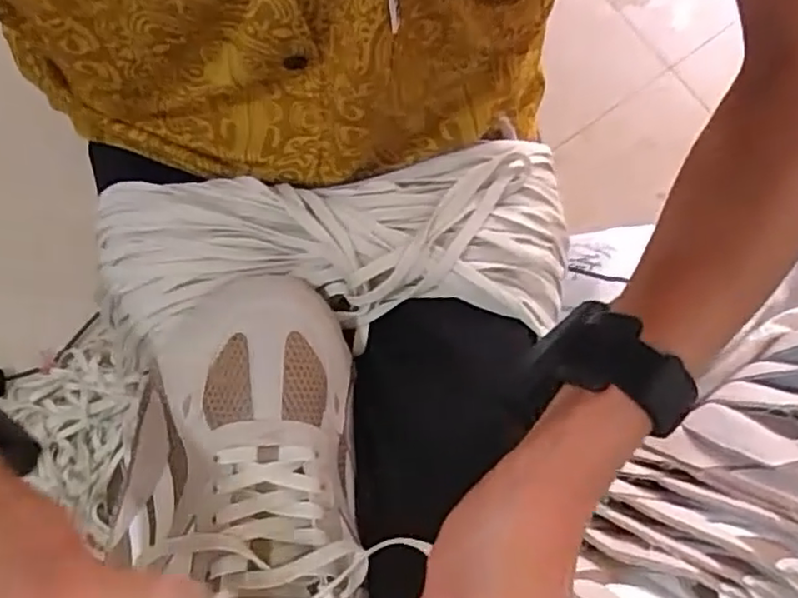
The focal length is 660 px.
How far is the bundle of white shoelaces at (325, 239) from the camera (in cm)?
39.5
